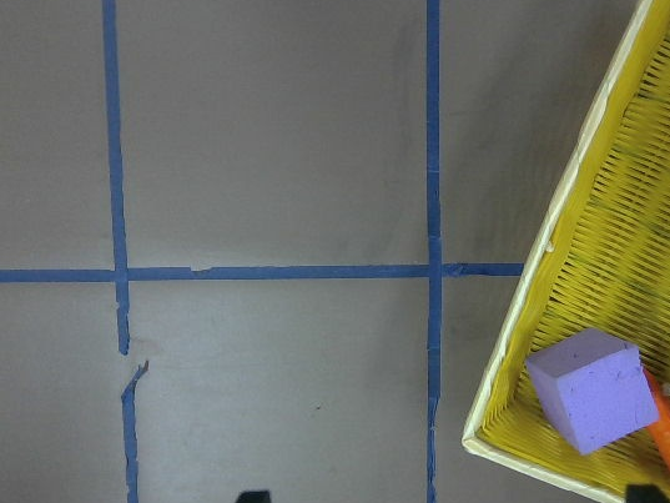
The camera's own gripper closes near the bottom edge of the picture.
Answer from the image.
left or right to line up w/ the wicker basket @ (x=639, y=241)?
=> Right, judging by the image.
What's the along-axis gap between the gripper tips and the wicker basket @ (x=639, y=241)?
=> The wicker basket @ (x=639, y=241) is 29.4 centimeters ahead.
